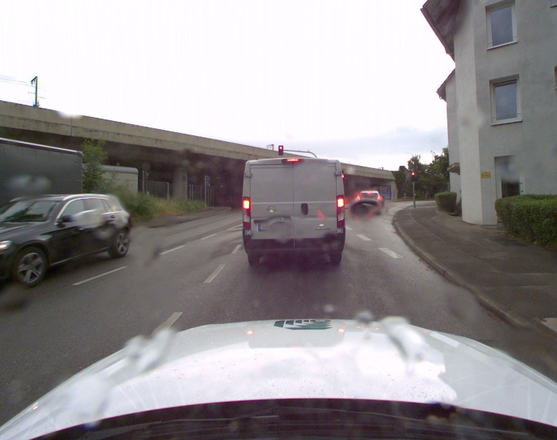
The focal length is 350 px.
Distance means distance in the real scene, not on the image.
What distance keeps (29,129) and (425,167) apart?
72.8m

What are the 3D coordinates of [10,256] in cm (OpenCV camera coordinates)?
(-458, 59, 630)

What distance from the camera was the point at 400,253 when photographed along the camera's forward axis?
8.50 metres

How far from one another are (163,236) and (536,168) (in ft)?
43.4

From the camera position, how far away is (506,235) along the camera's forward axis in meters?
9.60

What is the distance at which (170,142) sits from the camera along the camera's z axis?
32995 millimetres

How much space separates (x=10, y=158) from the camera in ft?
33.3

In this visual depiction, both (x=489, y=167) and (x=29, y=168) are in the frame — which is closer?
(x=29, y=168)

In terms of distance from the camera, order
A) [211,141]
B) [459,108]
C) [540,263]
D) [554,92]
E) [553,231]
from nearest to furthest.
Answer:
[540,263] → [553,231] → [554,92] → [459,108] → [211,141]

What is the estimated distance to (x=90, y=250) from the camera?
8056 mm

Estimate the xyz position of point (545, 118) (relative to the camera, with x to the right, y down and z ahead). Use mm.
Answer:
(8731, -3266, 10555)

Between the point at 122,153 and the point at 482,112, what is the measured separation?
30.0 metres

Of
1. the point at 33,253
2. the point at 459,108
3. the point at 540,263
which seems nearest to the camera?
the point at 540,263

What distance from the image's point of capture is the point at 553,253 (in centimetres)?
682

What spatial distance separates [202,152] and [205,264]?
2953 cm

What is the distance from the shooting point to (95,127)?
92.4 ft

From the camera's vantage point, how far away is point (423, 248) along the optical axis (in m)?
8.44

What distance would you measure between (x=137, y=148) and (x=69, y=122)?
6511 millimetres

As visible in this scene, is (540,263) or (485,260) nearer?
(540,263)

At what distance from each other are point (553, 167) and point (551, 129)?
119cm

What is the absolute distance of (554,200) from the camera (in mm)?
7394

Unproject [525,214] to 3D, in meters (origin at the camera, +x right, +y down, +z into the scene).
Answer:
(6.11, -0.13, 8.21)

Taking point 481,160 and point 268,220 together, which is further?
point 481,160
